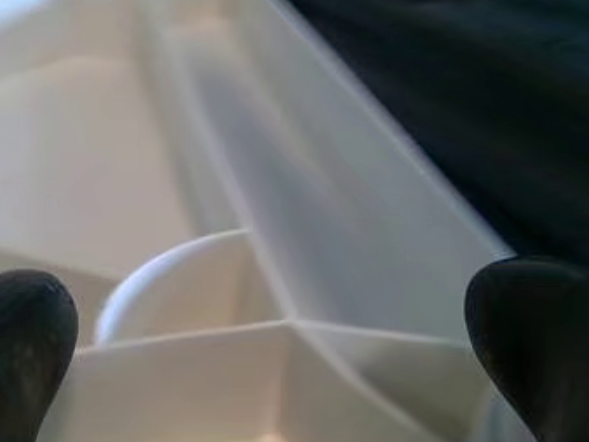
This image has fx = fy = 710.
- 3D dist the point at (x=20, y=434) to the point at (x=250, y=355): 56 mm
- the point at (x=0, y=303) z distance from camera: 81 mm
- depth of the point at (x=77, y=354): 112 mm
- the point at (x=539, y=348) range from camera: 88 mm
- camera depth of the point at (x=154, y=366): 122 mm
- depth to the point at (x=257, y=329): 128 mm
